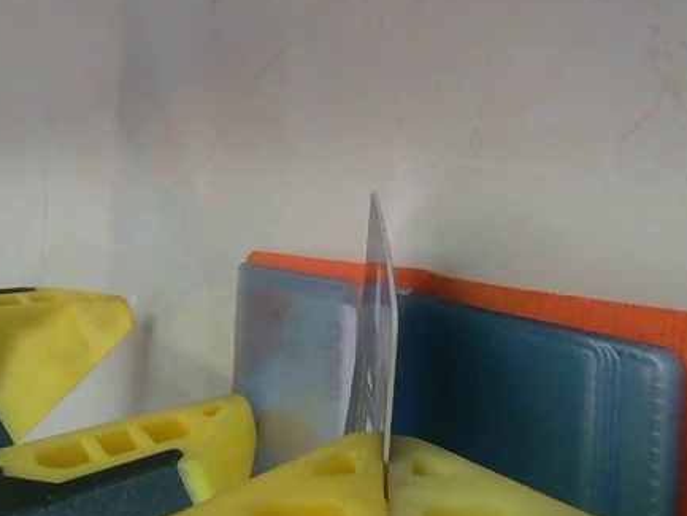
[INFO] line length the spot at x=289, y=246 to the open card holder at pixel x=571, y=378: 4.0 in
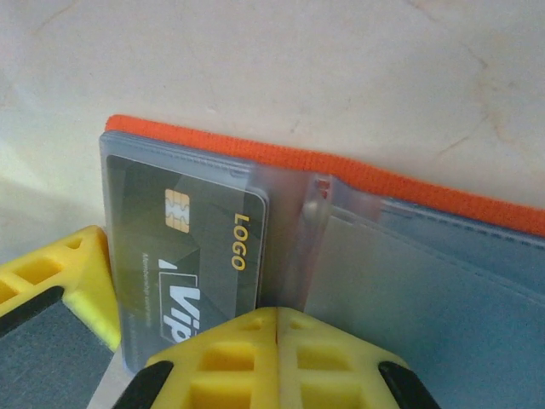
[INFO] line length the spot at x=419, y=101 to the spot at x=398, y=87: 0.2 in
